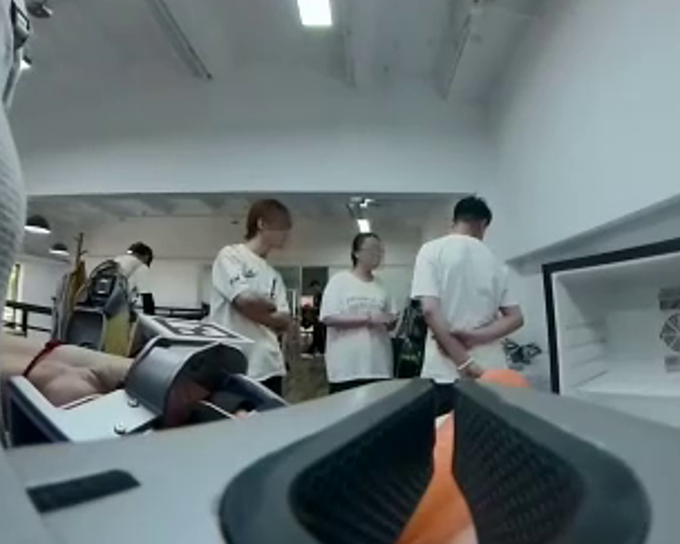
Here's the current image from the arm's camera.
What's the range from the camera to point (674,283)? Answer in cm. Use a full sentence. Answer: Looking through the camera, point (674,283) is about 47.8 cm away.
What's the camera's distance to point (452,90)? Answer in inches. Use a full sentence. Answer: The depth of point (452,90) is 104.6 in.
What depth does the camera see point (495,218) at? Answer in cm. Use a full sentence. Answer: Point (495,218) lies at roughly 265.6 cm from the camera.
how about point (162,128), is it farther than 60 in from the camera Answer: yes
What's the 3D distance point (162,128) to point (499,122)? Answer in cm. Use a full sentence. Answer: Measured in 3D, the distance from point (162,128) to point (499,122) is 316.5 cm.
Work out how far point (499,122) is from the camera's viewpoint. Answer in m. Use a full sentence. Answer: From where the picture was taken, point (499,122) is about 2.431 m away.
